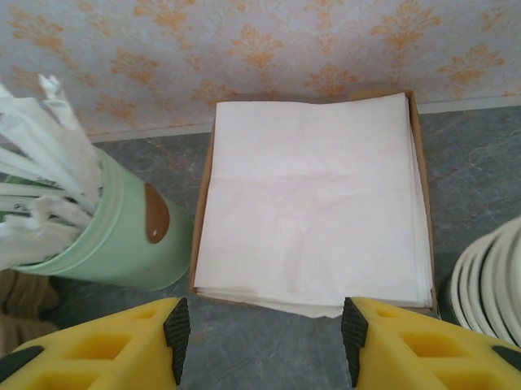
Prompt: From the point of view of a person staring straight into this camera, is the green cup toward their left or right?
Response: right

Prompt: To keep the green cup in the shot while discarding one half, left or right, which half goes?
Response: right

